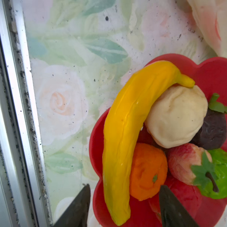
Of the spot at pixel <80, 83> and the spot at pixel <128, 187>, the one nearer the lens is the spot at pixel <128, 187>.
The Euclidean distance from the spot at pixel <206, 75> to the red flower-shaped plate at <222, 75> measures 2.1 centimeters.
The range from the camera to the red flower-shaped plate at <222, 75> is 15.4 centimeters.
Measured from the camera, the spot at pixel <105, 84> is 17.5 centimeters away.
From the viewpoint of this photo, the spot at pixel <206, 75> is 15.7 centimeters away.
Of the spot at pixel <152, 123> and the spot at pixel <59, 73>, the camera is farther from the spot at pixel <59, 73>.
